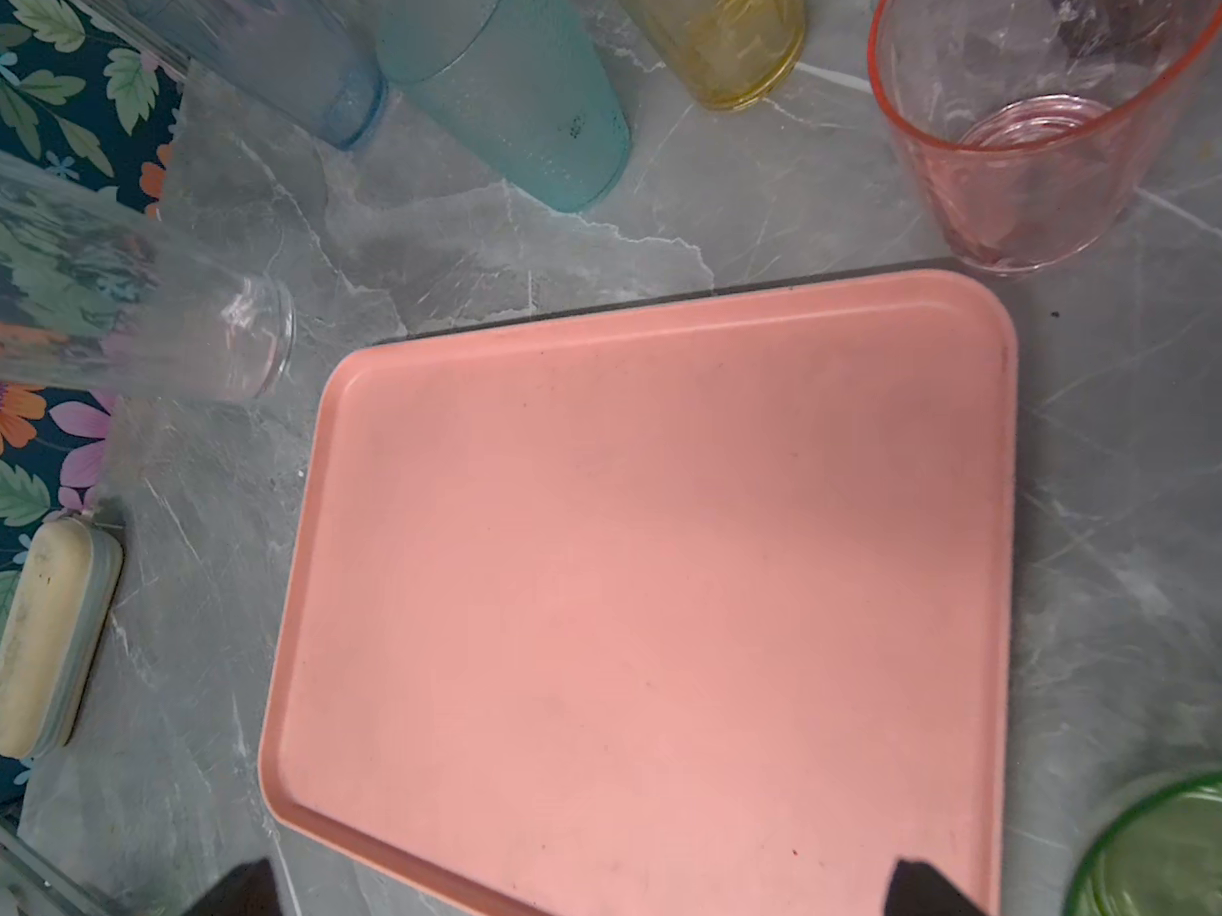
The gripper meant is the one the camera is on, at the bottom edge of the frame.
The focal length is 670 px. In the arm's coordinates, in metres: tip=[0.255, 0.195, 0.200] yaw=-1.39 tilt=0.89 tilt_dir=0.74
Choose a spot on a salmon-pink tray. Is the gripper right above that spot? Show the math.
Salmon-pink tray: pixel (635, 705)
Going straight down, the gripper lands at: (846, 787)
Gap right in the image ≈ -0.084 m
Gap up in the image ≈ 0.028 m
Image right, in the arm's axes = (cos(yaw), sin(yaw)) = (cos(-1.39), sin(-1.39)) = (0.180, -0.984)
Image up, in the arm's axes = (-sin(yaw), cos(yaw)) = (0.984, 0.180)
Move = gap right × image right + gap up × image up = -0.084 × (0.180, -0.984) + 0.028 × (0.984, 0.180) = (0.012, 0.088) m
Target = tip + move = (0.255, 0.195) + (0.012, 0.088) = (0.267, 0.283) m
Distance to move = √(0.012² + 0.088²) = 0.089 m
Lined up (within 0.02 m)? 0.089 ≥ 0.02, so no
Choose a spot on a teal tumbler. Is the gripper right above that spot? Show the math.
Teal tumbler: pixel (488, 55)
Going straight down, the gripper lands at: (846, 787)
Gap right in the image ≈ -0.086 m
Gap up in the image ≈ 0.257 m
Image right, in the arm's axes = (cos(yaw), sin(yaw)) = (cos(-1.39), sin(-1.39)) = (0.180, -0.984)
Image up, in the arm's axes = (-sin(yaw), cos(yaw)) = (0.984, 0.180)
Move = gap right × image right + gap up × image up = -0.086 × (0.180, -0.984) + 0.257 × (0.984, 0.180) = (0.237, 0.131) m
Target = tip + move = (0.255, 0.195) + (0.237, 0.131) = (0.492, 0.326) m
Distance to move = √(0.237² + 0.131²) = 0.271 m
Lined up (within 0.02 m)? 0.271 ≥ 0.02, so no
